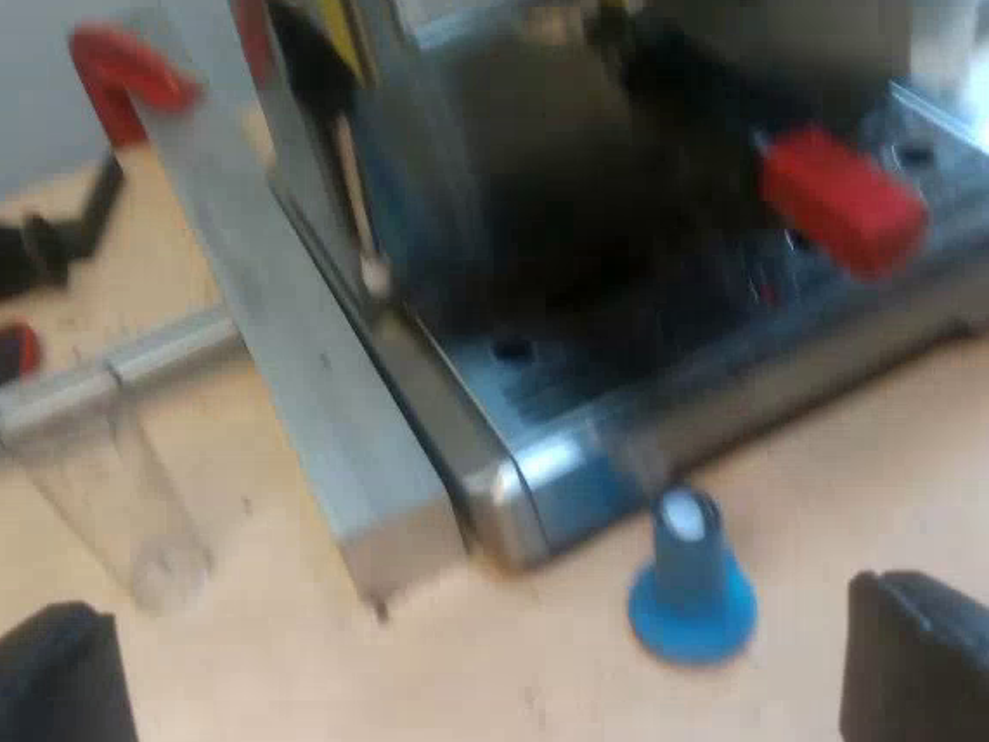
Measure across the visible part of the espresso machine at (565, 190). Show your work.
Real size ≈ 32.2 cm
Opposite edges: (331, 296), (911, 36)
Size in the image = √((911 - 331)² + (296 - 36)²) = 636 px
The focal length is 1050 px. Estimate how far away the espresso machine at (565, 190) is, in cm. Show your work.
Distance = focal length × real size / size in the image = 1050 × 32.2 / 636 = 53.2 cm
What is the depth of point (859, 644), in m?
0.115
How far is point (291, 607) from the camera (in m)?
0.472
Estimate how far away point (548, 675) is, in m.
0.426
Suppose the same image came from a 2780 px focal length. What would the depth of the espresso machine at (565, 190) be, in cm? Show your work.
Distance = focal length × real size / size in the image = 2780 × 32.2 / 636 = 140.7 cm
